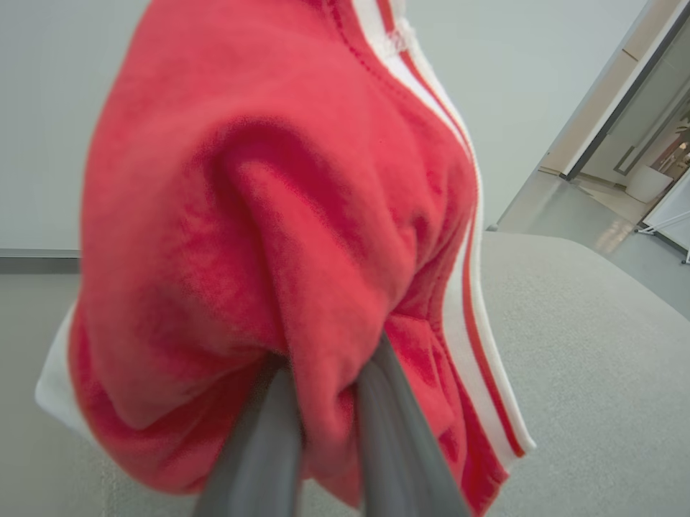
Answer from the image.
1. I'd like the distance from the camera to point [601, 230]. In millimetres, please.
3000 mm.
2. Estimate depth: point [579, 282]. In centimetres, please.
66.1 cm.
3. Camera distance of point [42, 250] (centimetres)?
66.9 cm.
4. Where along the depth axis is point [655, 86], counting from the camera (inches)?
133.8 in.
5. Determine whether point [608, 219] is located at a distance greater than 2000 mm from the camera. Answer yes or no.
Yes.
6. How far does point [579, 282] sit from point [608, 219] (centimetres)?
338.4 cm.
